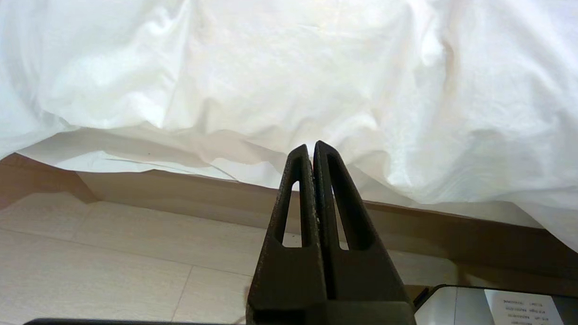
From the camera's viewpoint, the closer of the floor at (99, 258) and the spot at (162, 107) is the spot at (162, 107).
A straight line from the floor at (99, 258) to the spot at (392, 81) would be 0.778 m long.
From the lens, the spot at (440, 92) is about 0.318 m away.
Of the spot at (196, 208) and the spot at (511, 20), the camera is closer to the spot at (511, 20).
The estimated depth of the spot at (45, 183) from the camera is 0.881 m.
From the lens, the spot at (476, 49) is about 0.308 m away.
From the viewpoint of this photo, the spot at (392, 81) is 0.328 m away.
